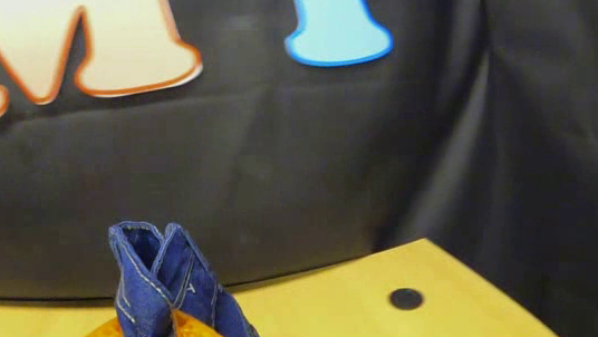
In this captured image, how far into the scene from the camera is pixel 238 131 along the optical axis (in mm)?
497

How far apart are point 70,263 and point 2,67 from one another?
1.206 ft

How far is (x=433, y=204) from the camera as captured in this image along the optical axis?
0.747m

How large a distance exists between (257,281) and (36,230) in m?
0.401

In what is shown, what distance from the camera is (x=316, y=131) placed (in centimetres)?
55.1

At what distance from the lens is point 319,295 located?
0.612 m

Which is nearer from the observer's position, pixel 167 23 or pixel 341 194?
pixel 167 23

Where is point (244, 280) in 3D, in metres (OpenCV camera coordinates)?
(-0.085, 0.228, 0.611)

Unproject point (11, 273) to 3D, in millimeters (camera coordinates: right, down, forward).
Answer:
(-454, 217, 425)

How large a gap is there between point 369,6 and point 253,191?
1.268 ft

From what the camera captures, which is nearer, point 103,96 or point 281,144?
point 103,96

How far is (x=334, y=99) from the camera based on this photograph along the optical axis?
0.547m

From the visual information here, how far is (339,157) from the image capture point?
1.929ft

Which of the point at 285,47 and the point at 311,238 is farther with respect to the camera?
the point at 311,238

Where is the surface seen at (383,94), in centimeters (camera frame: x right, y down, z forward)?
(15.0, -13.4, 58.4)

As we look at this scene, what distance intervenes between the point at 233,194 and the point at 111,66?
0.275 meters

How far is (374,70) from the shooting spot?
22.14 inches

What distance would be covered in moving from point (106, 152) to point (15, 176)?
5.72 inches

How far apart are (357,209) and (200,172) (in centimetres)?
31.0

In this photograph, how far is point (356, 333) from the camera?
0.516 m

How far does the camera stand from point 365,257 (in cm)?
73.1
